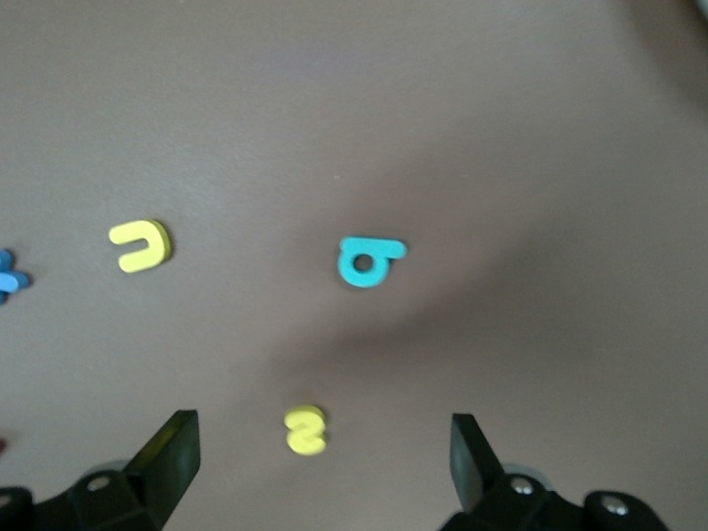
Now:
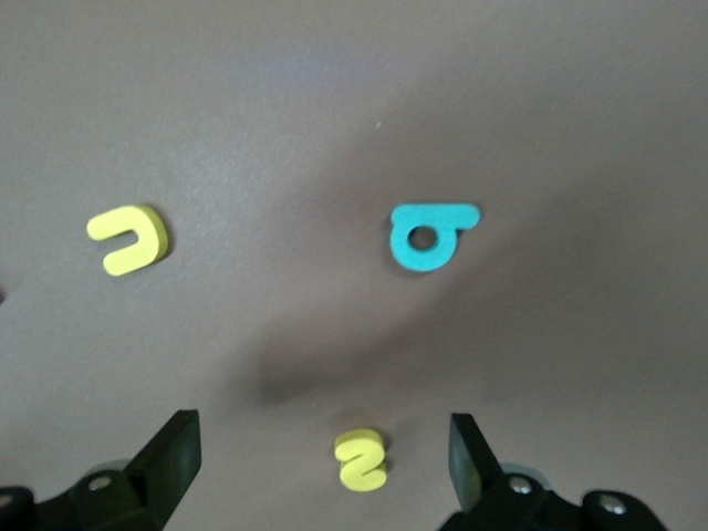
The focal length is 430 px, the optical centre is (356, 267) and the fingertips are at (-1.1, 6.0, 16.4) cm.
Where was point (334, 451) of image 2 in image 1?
[283, 421]
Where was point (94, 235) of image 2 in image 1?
[114, 240]
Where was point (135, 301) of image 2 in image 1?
[139, 293]
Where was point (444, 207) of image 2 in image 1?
[379, 241]
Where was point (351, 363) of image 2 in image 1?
[303, 353]
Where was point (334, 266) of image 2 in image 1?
[296, 278]
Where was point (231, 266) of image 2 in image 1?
[218, 272]
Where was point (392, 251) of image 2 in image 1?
[339, 270]
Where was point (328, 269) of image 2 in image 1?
[291, 280]
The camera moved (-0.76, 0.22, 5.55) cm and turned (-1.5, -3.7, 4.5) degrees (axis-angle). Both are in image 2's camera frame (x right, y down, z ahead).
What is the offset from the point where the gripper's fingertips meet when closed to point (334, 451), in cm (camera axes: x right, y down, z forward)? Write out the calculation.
Match in image 1: (283, 421)
Lens distortion: small
Corrected for the turn = (283, 421) rotated by (1.5, 3.7, -4.5) degrees = (323, 411)
Shift in y = 411 - 451 = -40 px
Pixels from centre = 411 - 267 = 144 px
Depth = (focal length * move down - pixels from centre * move ahead) / shift = (430 * 0.22 - 144 * 5.55) / (-40) = (94.6 - 799.2) / (-40) = -704.6 / (-40) = 17.6 cm
Right of the camera = (x - centre x) * depth / focal length = (334 - 356) * 17.6 / 430 = -0.9 cm
Down from the camera = (y - centre y) * depth / focal length = (451 - 267) * 17.6 / 430 = 7.5 cm
Offset = (right, down, depth) - fingertips = (-0.9, 7.5, 17.6) - (-1.1, 6.0, 16.4) = (0.2, 1.5, 1.2) cm
Between the fingers? maybe
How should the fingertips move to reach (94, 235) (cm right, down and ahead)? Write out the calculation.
Match in image 1: (114, 240)
Lens distortion: small
Corrected for the turn = (114, 240) rotated by (1.5, 3.7, -4.5) degrees = (147, 247)
Shift in x = 147 - 94 = 53 px
Pixels from centre = 147 - 356 = -209 px
Depth = (focal length * move right - pixels from centre * move ahead) / shift = (430 * (-0.76) - (-209) * 5.55) / 53 = (-326.8 - (-1159.95)) / 53 = 833.15 / 53 = 15.7 cm
Right of the camera = (x - centre x) * depth / focal length = (94 - 356) * 15.7 / 430 = -9.6 cm
Down from the camera = (y - centre y) * depth / focal length = (235 - 267) * 15.7 / 430 = -1.2 cm
Offset = (right, down, depth) - fingertips = (-9.6, -1.2, 15.7) - (-1.1, 6.0, 16.4) = (-8.5, -7.2, -0.7) cm
Between the fingers? no
